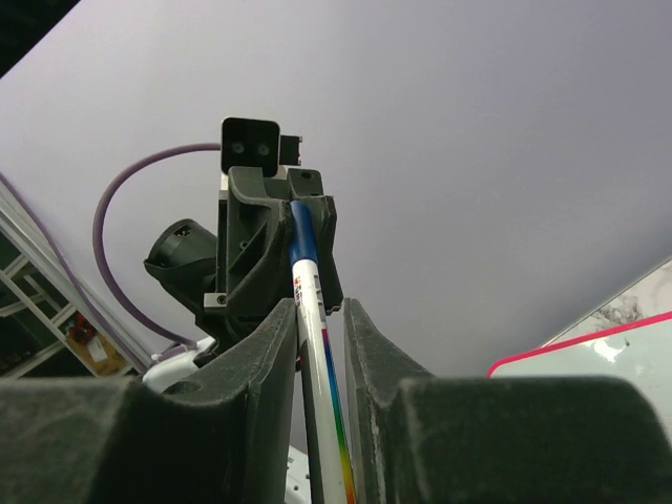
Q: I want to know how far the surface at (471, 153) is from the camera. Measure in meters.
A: 0.675
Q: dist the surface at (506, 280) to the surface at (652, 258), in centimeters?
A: 24.4
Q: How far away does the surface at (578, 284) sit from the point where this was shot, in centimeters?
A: 70.5
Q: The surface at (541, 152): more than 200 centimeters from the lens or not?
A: No
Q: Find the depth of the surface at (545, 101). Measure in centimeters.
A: 65.3
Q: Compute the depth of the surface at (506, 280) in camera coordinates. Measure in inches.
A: 28.0
